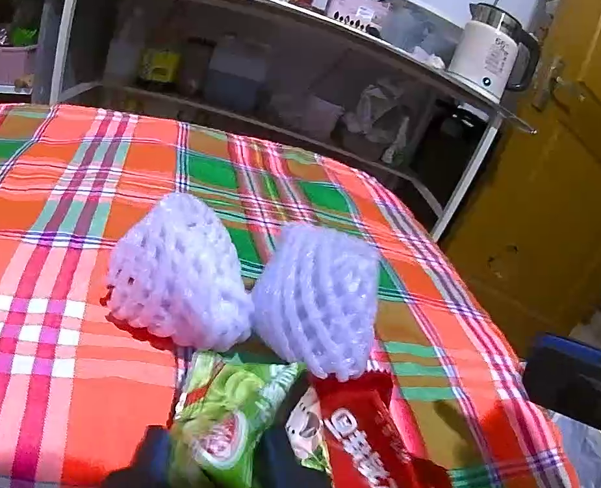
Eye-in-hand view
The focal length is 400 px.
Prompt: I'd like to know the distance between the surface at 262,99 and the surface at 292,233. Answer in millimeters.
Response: 1063 millimetres

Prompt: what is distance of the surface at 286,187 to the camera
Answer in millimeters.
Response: 370 millimetres

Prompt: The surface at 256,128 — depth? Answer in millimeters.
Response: 1157 millimetres

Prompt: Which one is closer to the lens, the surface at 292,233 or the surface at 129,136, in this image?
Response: the surface at 292,233

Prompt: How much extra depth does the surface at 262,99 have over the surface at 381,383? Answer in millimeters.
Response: 975 millimetres

